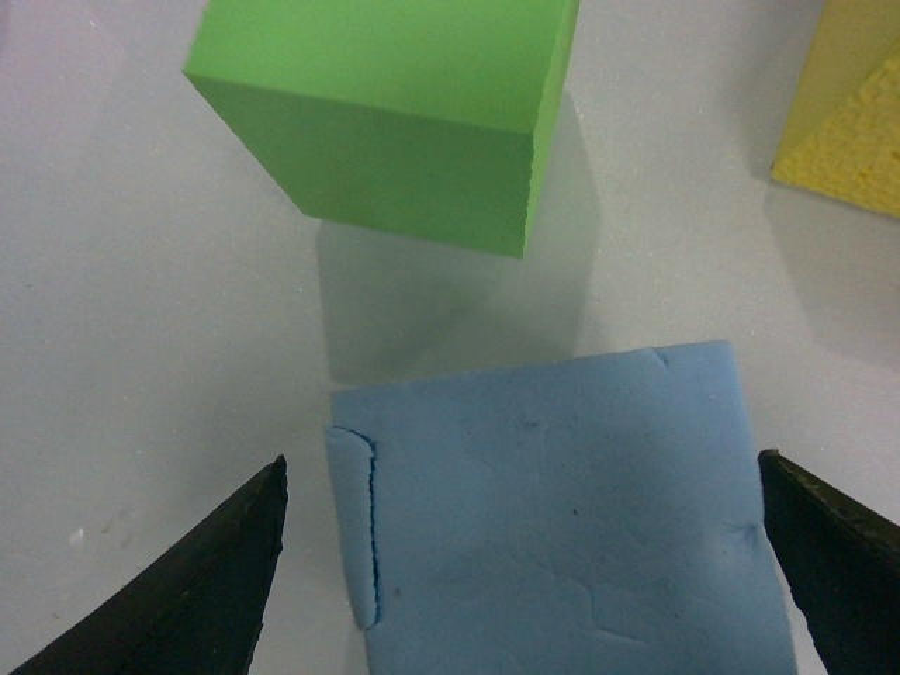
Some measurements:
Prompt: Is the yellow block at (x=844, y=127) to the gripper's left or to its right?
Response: right

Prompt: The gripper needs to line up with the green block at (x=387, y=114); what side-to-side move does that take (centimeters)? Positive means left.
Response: 1.9

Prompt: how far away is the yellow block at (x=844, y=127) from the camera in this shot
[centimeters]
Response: 11.9

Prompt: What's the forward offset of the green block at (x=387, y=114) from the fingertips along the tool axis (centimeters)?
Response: 2.3

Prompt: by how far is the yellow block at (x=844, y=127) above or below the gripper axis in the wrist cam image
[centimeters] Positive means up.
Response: 5.0

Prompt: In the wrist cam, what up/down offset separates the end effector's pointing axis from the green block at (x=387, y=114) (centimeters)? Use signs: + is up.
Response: 5.6

